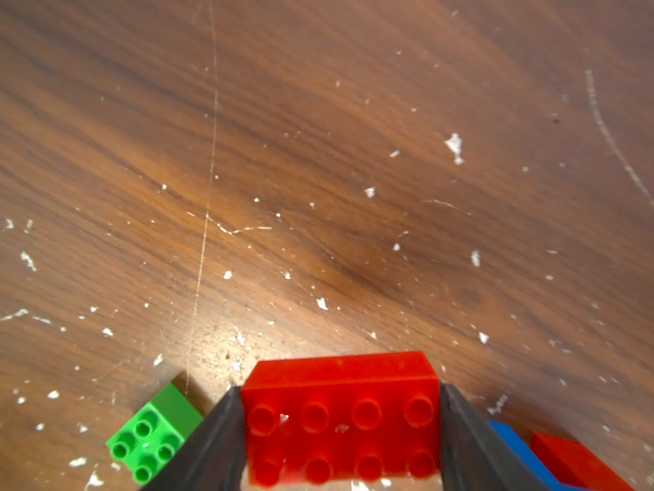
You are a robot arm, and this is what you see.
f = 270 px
Tell me if the point at (492, 171) is beyond 300 millimetres from the camera.
no
Tell me if the point at (543, 219) is beyond 300 millimetres from the camera.
no
Tell me if the point at (530, 217) is beyond 260 millimetres from the camera.
no
Tell me if the point at (476, 190) is beyond 200 millimetres from the camera.
no
Tell me if the point at (204, 16) is beyond 100 millimetres from the camera.
yes
Tell me if the point at (641, 151) is beyond 240 millimetres from the camera.
no
In this picture, how far from the camera is the point at (18, 432)? Report lengths in millimetres.
163 millimetres
How long would a straight line from the point at (204, 16) to the point at (476, 190) be? Report lengths in millimetres.
173 millimetres
